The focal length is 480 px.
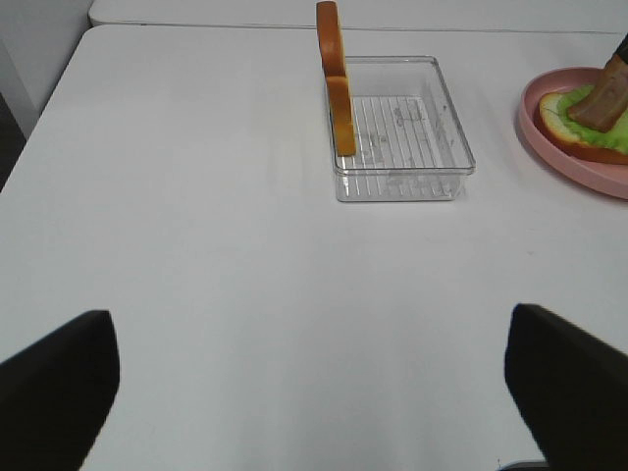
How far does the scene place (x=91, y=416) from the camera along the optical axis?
0.351ft

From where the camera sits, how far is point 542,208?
19.13 inches

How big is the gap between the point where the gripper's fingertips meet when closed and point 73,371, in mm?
53

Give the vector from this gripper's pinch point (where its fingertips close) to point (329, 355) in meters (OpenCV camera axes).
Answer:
(0.014, 0.078, 0.256)

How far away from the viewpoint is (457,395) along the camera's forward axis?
1.184 ft

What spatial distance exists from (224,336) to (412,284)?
166mm

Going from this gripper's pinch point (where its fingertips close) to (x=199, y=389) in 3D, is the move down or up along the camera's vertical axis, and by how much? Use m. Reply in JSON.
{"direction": "down", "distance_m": 0.096}

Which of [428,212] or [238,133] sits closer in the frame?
[428,212]

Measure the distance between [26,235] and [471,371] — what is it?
39.9 cm

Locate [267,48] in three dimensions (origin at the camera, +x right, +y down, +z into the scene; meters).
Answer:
(-0.060, -0.224, 0.658)

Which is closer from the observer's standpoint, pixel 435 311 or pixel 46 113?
pixel 435 311

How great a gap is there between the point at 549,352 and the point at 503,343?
314 mm

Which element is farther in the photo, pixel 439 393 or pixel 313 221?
pixel 313 221

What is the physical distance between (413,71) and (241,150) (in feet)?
0.743

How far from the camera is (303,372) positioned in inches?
14.47

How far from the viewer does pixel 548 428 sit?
0.342 feet

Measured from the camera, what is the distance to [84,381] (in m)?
0.104

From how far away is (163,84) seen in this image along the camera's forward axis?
23.53 inches

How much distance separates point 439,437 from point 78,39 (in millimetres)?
651

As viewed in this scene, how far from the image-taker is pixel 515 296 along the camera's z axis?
0.419 metres

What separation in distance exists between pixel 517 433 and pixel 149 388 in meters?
0.265

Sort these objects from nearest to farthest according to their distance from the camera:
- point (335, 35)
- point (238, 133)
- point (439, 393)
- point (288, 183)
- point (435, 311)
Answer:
point (439, 393) → point (435, 311) → point (335, 35) → point (288, 183) → point (238, 133)

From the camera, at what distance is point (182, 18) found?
700 mm

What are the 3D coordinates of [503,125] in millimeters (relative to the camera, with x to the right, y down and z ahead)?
(225, -104, 571)

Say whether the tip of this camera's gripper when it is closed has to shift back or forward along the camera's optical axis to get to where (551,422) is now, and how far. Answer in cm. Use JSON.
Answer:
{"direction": "back", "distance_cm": 1.8}

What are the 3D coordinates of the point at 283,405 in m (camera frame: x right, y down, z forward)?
(-0.021, 0.138, 0.351)

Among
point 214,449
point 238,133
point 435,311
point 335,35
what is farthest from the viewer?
point 238,133
